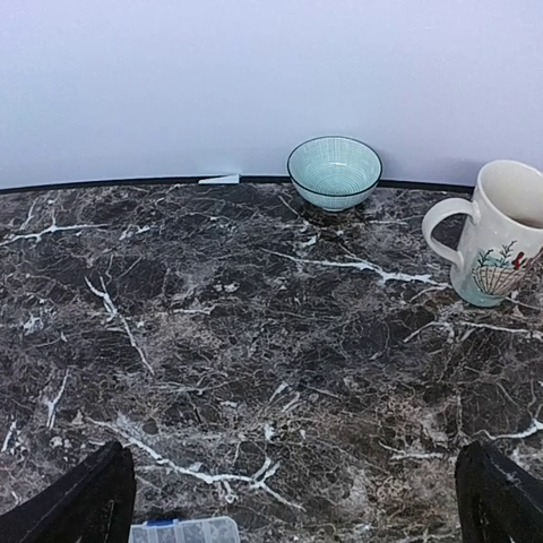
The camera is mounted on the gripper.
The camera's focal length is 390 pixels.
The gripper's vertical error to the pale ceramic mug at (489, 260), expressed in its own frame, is 4.5 centimetres down.
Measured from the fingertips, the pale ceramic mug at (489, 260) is 30.4 centimetres away.
